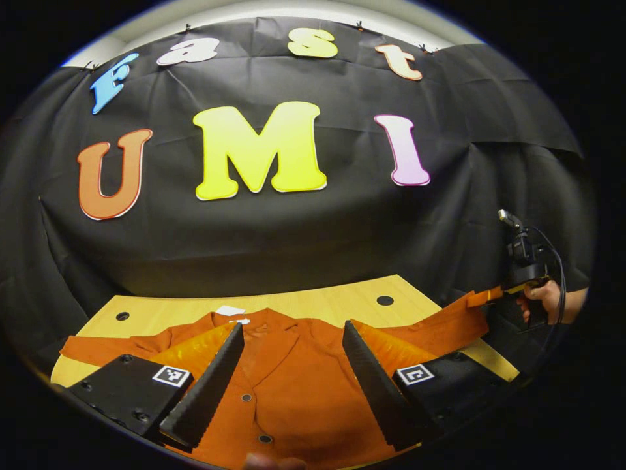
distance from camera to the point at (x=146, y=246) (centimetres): 48.5
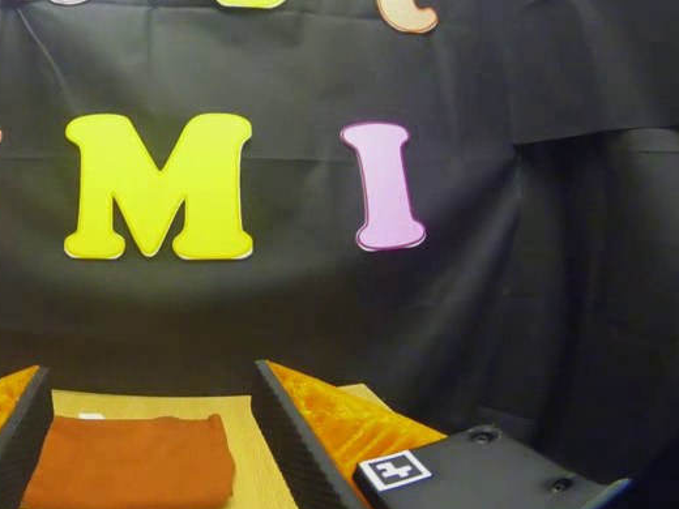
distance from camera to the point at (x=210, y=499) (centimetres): 49.1
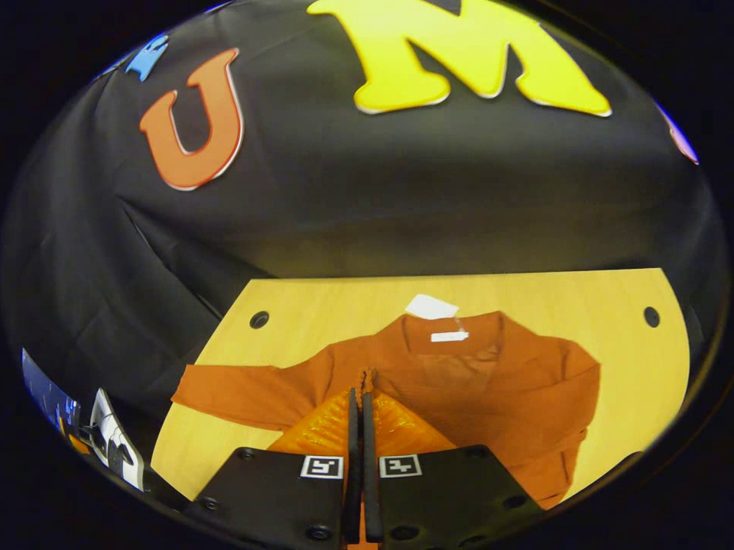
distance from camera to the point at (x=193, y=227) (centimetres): 46.0
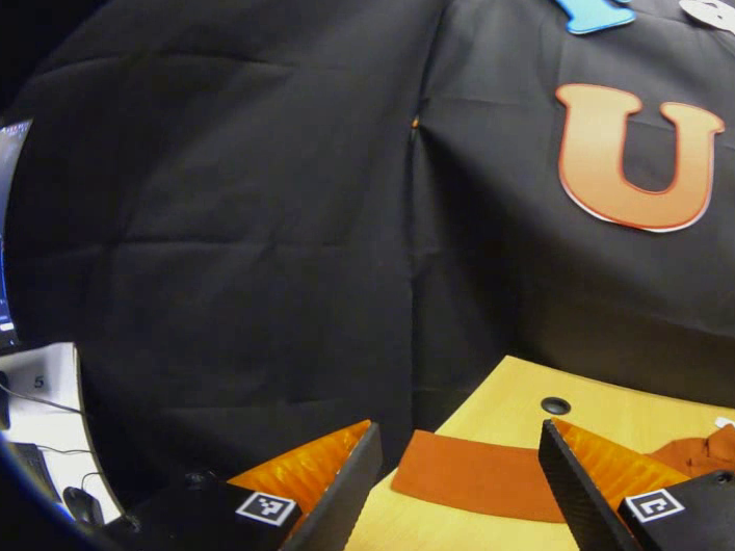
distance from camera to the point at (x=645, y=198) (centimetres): 38.9
